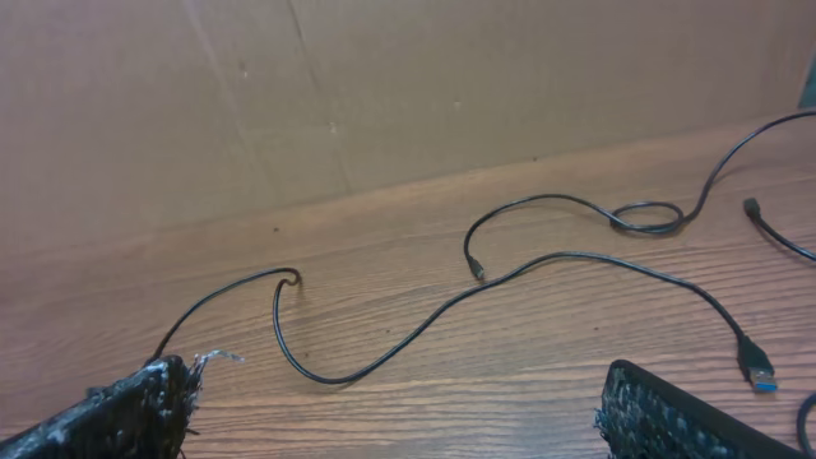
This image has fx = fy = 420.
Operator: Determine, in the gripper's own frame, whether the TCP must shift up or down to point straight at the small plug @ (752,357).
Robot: You'd move down.
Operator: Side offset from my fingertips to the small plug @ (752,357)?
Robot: It's 0.254 metres to the right.
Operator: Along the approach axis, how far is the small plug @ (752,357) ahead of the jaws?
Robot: Roughly 0.164 metres.
